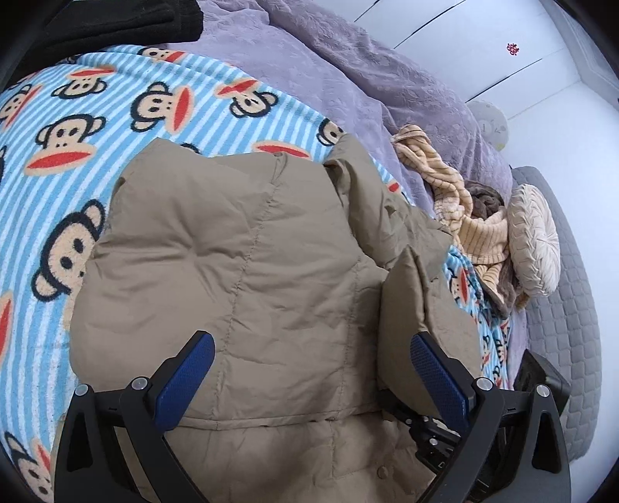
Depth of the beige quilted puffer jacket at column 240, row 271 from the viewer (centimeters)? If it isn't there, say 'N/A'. It's about 15 cm away.
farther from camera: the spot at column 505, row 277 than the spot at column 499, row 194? no
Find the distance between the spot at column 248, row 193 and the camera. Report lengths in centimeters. 15 cm, roughly.
